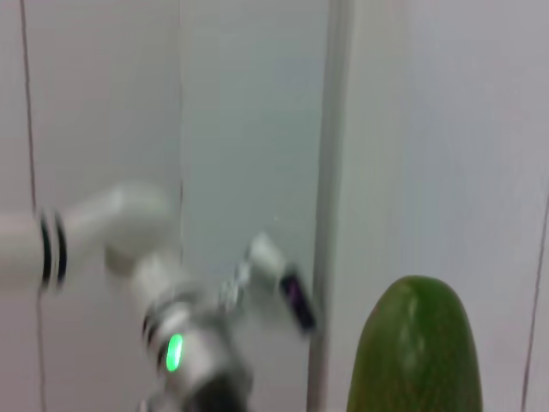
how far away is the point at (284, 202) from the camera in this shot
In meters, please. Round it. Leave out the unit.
1.45

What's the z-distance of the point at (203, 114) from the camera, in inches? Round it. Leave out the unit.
54

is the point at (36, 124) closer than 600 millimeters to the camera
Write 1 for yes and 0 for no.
0

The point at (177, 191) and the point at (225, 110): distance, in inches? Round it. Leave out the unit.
10

